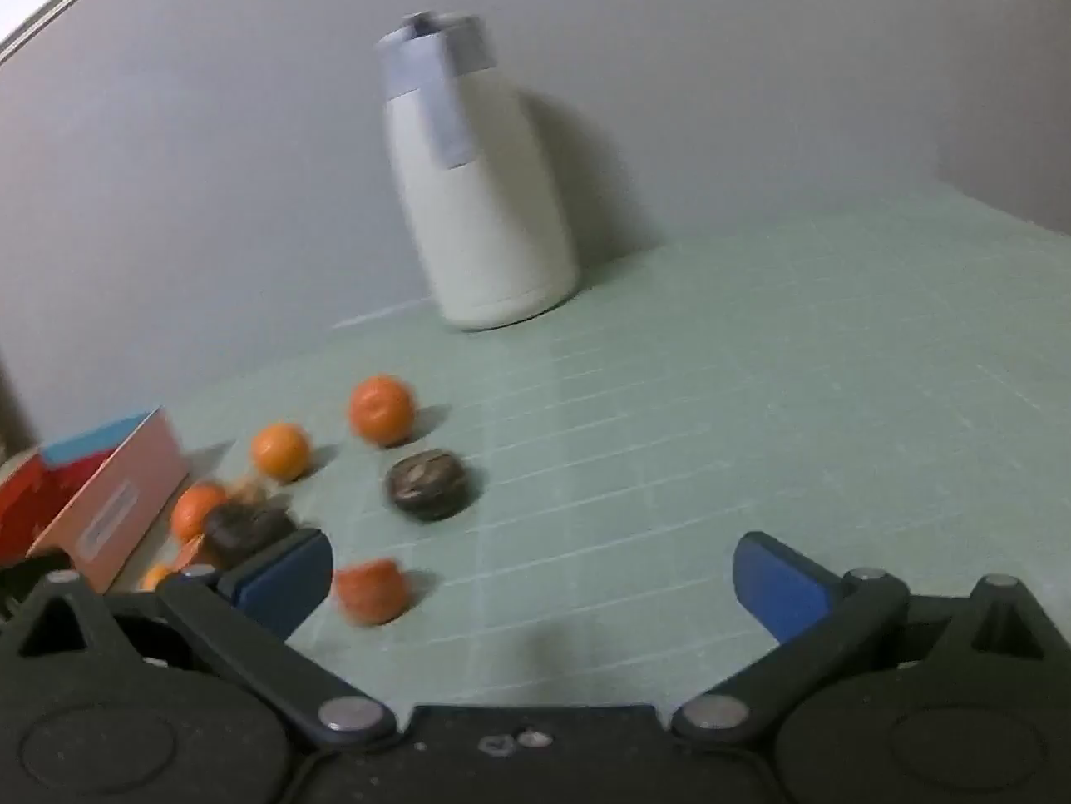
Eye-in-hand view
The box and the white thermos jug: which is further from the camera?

The white thermos jug

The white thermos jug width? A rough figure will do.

About 12 cm

